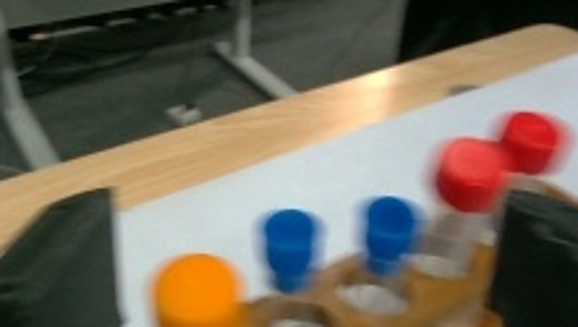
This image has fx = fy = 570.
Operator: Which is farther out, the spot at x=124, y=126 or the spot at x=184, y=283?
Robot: the spot at x=124, y=126
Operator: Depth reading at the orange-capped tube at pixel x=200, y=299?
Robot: 123 mm
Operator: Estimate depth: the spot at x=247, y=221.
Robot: 339 mm
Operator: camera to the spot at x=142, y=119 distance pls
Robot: 1644 mm
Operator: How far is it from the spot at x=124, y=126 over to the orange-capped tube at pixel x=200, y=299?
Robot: 1553 mm
